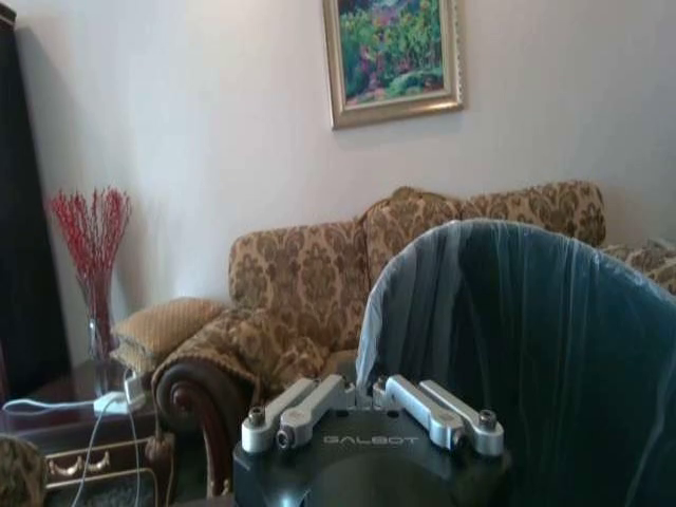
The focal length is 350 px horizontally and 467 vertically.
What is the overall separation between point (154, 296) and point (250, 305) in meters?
0.767

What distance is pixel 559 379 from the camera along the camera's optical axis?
0.256m

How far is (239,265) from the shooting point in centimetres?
183.6

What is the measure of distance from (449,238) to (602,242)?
6.302 ft

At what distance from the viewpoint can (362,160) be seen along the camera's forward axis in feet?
6.939

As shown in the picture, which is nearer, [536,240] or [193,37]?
[536,240]

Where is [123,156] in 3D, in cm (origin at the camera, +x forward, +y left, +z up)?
(210.5, 134.9, 44.6)

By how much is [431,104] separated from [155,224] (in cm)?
178.9

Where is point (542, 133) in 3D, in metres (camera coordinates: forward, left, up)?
(2.109, -1.236, 0.555)

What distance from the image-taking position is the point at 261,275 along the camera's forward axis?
71.82 inches

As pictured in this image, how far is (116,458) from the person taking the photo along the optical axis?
53.62 inches

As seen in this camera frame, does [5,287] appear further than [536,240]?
Yes

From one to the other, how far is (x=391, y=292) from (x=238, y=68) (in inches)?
84.32

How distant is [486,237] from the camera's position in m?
0.259

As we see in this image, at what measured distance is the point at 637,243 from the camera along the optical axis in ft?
6.993

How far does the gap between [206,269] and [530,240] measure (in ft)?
6.995

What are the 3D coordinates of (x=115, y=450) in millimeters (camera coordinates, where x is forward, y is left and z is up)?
(1358, 904, -591)

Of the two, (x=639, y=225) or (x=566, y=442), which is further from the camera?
(x=639, y=225)

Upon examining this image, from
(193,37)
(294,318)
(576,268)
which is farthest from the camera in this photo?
(193,37)

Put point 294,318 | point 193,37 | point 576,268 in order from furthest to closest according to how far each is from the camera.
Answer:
point 193,37, point 294,318, point 576,268

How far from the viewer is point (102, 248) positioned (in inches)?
78.67

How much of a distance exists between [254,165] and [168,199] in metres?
0.556

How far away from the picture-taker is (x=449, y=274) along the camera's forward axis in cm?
25.5
